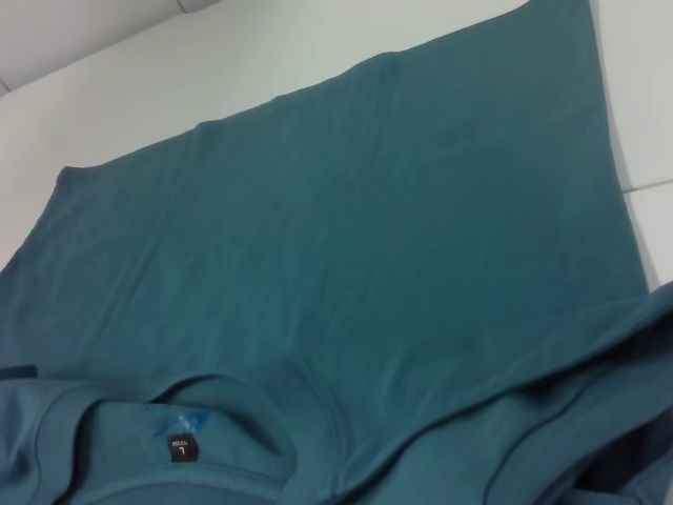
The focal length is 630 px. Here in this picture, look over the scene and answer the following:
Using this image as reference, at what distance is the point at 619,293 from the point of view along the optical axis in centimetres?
29.8

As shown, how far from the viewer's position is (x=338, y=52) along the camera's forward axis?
0.64 m

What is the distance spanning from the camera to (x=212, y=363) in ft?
1.27

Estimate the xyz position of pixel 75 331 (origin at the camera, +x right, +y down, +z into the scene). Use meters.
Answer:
(-0.199, 0.057, 0.480)

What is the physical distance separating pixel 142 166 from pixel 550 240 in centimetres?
44.7

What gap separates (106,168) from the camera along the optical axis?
0.69m

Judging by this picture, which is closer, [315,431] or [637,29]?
[315,431]

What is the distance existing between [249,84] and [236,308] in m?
0.34

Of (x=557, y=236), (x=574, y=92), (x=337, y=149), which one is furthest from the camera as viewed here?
(x=337, y=149)

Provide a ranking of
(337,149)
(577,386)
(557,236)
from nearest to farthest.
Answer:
(577,386), (557,236), (337,149)

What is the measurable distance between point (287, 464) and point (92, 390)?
17.4cm

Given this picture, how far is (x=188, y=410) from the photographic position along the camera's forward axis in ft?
1.20

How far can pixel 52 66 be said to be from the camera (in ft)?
3.52

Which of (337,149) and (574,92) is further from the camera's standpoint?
(337,149)

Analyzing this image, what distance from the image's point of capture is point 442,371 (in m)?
0.31

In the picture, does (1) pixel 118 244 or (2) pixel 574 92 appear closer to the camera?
(2) pixel 574 92

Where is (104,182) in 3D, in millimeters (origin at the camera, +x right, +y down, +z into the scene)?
(-244, -76, 662)

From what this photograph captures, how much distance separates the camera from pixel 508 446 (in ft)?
0.84

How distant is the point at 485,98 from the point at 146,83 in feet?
1.74

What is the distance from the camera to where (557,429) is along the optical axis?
0.833 feet

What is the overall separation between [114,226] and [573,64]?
401mm

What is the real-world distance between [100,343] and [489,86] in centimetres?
33.4

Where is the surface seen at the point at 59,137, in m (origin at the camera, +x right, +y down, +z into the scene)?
(-0.369, -0.155, 0.842)
